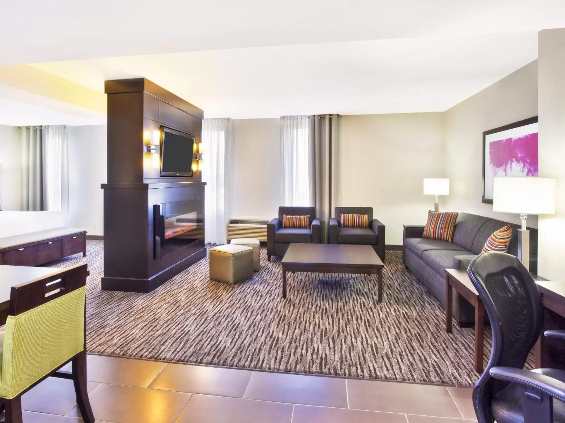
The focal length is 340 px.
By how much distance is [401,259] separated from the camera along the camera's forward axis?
584cm

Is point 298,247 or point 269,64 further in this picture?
point 298,247

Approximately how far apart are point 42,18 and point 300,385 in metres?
2.85

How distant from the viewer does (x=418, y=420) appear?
72.8 inches

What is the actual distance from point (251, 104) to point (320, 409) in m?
4.63

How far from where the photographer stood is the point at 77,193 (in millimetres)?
7306

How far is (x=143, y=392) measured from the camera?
2.09 metres

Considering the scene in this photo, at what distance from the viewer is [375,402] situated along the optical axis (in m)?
2.02

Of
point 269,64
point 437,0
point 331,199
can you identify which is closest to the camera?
point 437,0

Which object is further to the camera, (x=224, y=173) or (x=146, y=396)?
(x=224, y=173)

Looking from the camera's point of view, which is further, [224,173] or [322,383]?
[224,173]

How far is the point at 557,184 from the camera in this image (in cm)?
260

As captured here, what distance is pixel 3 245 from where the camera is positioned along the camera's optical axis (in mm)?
4375

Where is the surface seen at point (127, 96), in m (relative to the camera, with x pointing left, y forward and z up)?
(1.83, 3.95, 1.36)

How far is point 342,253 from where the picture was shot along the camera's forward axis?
419cm

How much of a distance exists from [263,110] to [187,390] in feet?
15.9

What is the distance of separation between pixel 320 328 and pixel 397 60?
111 inches

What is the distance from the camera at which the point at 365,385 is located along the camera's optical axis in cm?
219

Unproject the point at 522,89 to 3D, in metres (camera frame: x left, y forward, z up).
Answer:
(-2.68, 3.84, 1.37)

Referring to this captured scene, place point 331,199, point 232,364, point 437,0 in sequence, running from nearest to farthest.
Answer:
1. point 437,0
2. point 232,364
3. point 331,199

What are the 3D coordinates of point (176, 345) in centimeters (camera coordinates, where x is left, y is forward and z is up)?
(85, 269, -108)

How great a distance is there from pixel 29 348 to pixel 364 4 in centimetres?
243

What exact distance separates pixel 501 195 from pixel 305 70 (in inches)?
93.8
